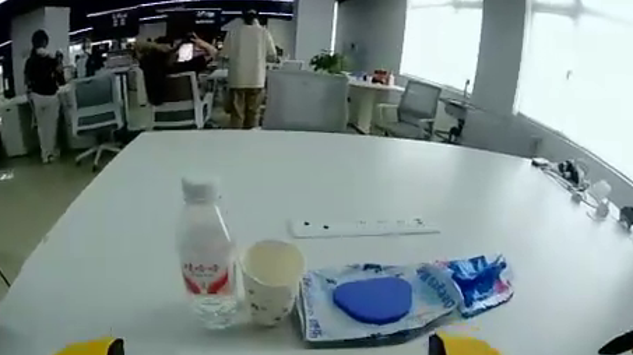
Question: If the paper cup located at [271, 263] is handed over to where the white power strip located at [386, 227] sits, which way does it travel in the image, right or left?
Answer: right

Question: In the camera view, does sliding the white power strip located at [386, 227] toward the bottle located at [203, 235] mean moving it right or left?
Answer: left

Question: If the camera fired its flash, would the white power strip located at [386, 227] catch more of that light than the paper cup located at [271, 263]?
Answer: no

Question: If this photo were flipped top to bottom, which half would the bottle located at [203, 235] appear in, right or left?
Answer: left

